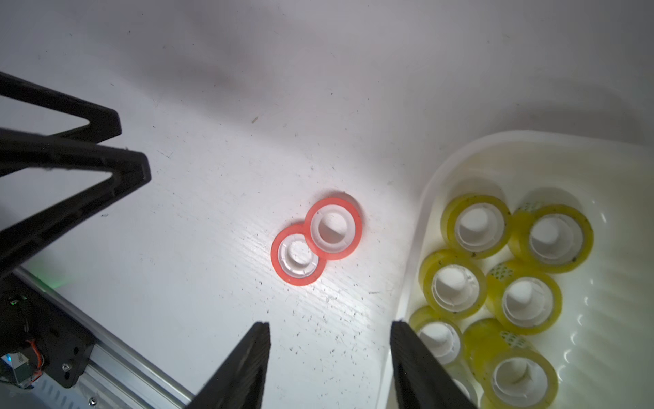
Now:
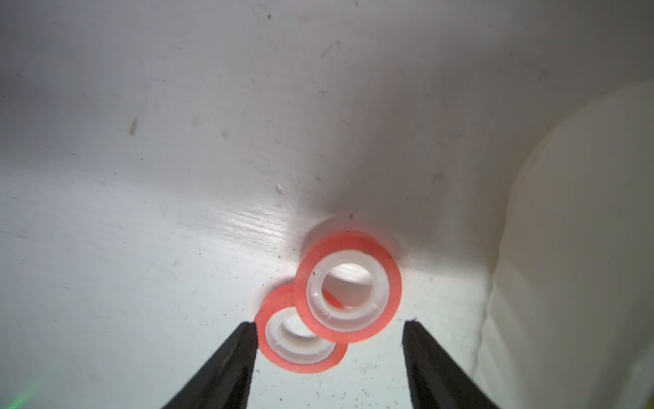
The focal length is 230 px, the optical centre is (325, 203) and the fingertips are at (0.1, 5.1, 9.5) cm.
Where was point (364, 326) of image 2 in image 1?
[337, 251]
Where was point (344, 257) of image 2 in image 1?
[334, 209]
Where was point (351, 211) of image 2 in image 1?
[345, 188]
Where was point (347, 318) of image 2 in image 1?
[329, 246]
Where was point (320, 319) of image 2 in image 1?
[314, 241]
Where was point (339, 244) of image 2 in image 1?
[334, 201]
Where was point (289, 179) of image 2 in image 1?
[319, 164]
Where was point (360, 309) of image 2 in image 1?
[337, 243]
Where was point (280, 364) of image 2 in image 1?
[280, 274]
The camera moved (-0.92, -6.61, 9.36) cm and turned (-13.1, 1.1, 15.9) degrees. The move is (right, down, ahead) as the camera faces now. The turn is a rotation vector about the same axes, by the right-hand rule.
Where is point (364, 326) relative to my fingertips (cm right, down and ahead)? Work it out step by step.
Same point in image 1: (337, 251)
Lens distortion: small
Corrected for the turn = (337, 251) rotated by (13.1, -1.1, -15.9) degrees = (338, 194)
Shift in y = 194 - 326 = -132 px
Pixels from centre = 194 - 203 = -9 px
Depth = (focal length · move down - pixels from centre · move ahead) / shift = (230 · (-6.61) - (-9) · 9.36) / (-132) = (-1520.3 - (-84.24)) / (-132) = -1436.06 / (-132) = 10.9 cm
Right of the camera ≈ 1.8 cm
Down from the camera ≈ 5.5 cm
Offset = (right, down, depth) - fingertips = (1.8, 5.5, 10.9) - (0.1, 5.1, 9.5) = (1.7, 0.4, 1.4) cm
Would the fingertips close on that exact spot? maybe
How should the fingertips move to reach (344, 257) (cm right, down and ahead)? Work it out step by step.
Same point in image 1: (334, 209)
Lens distortion: small
Corrected for the turn = (334, 209) rotated by (13.1, -1.1, -15.9) degrees = (324, 154)
Shift in y = 154 - 257 = -103 px
Pixels from centre = 154 - 203 = -49 px
Depth = (focal length · move down - pixels from centre · move ahead) / shift = (230 · (-6.61) - (-49) · 9.36) / (-103) = (-1520.3 - (-458.64)) / (-103) = -1061.66 / (-103) = 10.3 cm
Right of the camera = (x - centre x) · depth / focal length = (344 - 325) · 10.3 / 230 = 0.9 cm
Down from the camera = (y - centre y) · depth / focal length = (257 - 203) · 10.3 / 230 = 2.4 cm
Offset = (right, down, depth) - fingertips = (0.9, 2.4, 10.3) - (0.1, 5.1, 9.5) = (0.8, -2.7, 0.8) cm
Would the fingertips close on that exact spot? no
